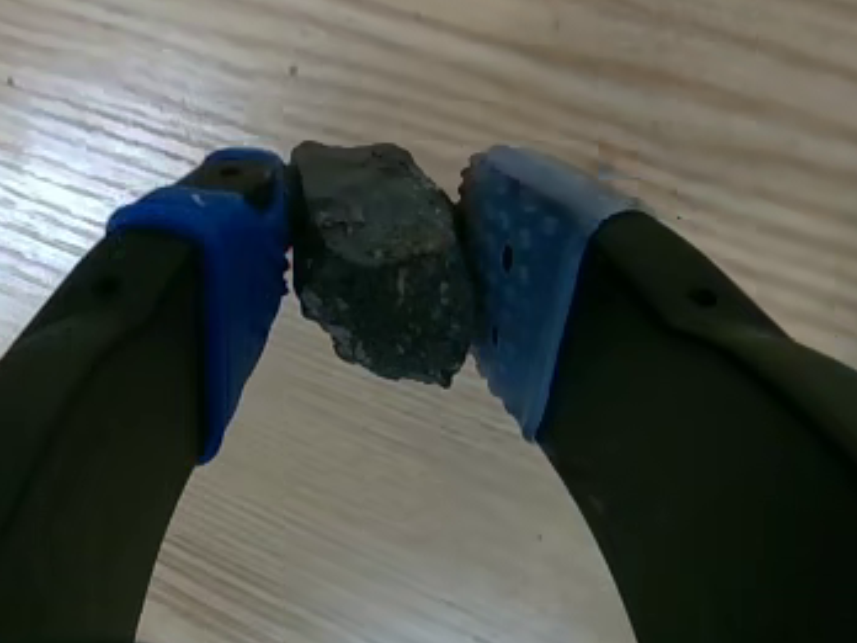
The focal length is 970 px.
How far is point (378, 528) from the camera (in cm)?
16.4
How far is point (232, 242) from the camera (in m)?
0.114
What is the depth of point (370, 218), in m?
0.125
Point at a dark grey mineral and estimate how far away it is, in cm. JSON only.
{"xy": [378, 259], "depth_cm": 12.1}
